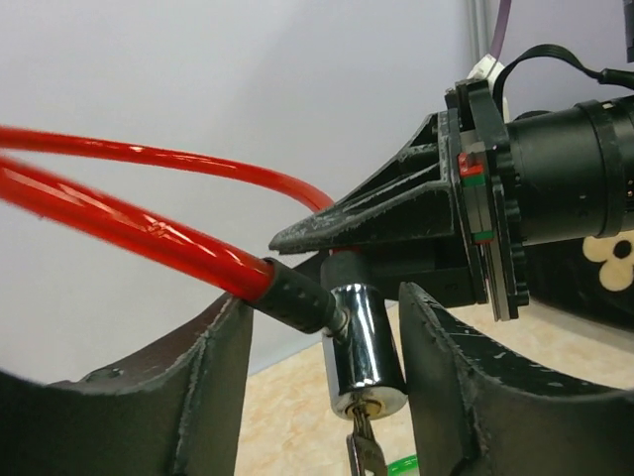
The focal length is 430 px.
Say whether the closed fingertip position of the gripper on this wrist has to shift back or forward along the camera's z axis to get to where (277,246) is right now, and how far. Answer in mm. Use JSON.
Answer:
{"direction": "forward", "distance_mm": 38}

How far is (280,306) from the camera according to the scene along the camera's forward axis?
0.120m

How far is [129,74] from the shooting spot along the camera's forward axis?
1.856 feet

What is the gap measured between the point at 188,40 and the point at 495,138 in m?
0.557

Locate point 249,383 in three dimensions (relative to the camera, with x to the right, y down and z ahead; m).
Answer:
(-0.104, 0.223, 0.659)

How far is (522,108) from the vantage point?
83.9 centimetres

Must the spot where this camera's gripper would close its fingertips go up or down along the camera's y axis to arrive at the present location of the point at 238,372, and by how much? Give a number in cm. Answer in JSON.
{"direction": "down", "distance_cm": 1.7}

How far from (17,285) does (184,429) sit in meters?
0.574

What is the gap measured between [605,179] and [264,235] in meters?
0.570

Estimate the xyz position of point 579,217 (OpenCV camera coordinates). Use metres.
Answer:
(0.106, -0.008, 0.169)

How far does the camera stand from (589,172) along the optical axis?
0.162 metres

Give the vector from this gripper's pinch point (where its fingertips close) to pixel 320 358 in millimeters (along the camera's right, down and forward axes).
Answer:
(2, 173, 536)

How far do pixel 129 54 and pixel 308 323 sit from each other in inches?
22.21

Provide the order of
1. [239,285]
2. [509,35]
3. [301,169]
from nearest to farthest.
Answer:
[239,285] → [301,169] → [509,35]

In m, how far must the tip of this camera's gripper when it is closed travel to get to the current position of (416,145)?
0.105

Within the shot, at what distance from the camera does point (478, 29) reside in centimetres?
83.7

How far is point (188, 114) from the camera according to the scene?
61.0 centimetres

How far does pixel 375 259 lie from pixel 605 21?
0.753 meters

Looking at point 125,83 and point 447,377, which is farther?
point 125,83

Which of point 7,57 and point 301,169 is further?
point 301,169

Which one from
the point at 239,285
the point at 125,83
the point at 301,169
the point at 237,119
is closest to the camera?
the point at 239,285

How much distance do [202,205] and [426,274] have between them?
0.516 m

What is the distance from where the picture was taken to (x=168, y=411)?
0.070 meters

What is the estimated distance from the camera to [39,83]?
0.518 meters

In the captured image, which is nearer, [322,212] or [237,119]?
[322,212]

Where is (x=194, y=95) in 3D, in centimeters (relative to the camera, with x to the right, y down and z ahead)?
(-17.3, -20.2, 61.1)

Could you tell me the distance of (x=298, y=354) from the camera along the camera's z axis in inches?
28.02
